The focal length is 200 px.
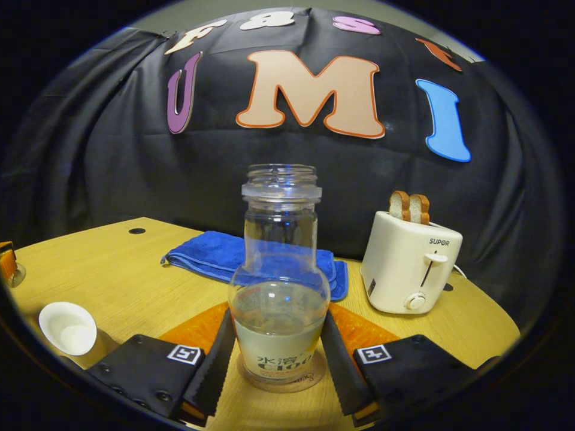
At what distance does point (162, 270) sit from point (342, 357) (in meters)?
0.363

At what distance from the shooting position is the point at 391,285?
0.777 ft

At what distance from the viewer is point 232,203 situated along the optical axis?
517 millimetres

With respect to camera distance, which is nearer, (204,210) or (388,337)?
(388,337)

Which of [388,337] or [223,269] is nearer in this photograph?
[388,337]

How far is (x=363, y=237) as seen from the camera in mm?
460

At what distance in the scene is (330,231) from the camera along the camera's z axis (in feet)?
1.547

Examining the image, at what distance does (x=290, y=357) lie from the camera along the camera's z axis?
3.40 inches

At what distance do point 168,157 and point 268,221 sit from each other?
2.076 ft

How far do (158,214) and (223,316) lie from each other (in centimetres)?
67.1

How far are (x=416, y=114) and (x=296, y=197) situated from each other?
514 millimetres

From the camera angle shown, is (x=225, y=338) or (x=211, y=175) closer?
(x=225, y=338)

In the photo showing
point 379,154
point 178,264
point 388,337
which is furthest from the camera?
point 379,154

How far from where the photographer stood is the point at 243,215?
519 millimetres

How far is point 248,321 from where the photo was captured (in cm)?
8.5

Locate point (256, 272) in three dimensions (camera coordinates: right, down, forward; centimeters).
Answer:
(-1.6, 3.2, 9.2)

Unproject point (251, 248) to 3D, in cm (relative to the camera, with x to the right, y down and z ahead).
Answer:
(-1.8, 1.8, 9.3)

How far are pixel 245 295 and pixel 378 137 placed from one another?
0.464m

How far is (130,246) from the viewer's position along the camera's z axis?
368mm

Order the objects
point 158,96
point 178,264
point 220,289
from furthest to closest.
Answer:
point 158,96 → point 178,264 → point 220,289

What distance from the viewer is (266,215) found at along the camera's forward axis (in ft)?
0.282

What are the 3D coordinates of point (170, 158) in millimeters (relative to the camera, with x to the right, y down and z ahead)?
(-387, -220, 526)

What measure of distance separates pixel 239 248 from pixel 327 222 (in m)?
0.224
